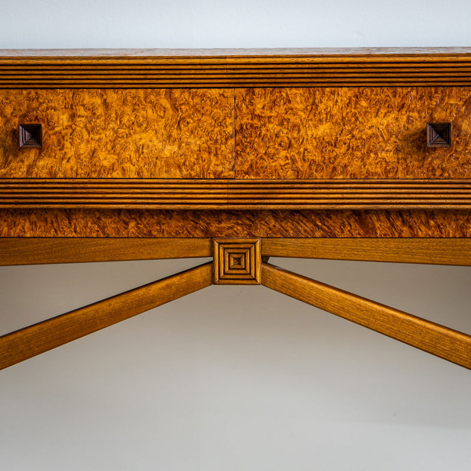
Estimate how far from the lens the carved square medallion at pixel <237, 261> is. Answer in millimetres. The carved square medallion at pixel <237, 261> sits 939 mm from the camera.
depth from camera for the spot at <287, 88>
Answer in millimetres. In this image, the depth of the spot at <287, 88> is roughly 909 mm.
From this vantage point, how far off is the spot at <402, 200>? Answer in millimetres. The distance between the lens and the spot at <402, 200> is 907 mm.
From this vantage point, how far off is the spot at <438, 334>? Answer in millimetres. From the viewpoint of this photo, the spot at <438, 334> is 931 mm away.
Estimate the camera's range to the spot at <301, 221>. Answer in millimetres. From the viewpoint of this photo, the spot at <301, 221> is 935 mm away.
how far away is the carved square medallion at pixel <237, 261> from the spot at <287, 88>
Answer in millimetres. Straight-line distance, the spot at <287, 88> to the carved square medallion at pixel <237, 261>: 242 mm.
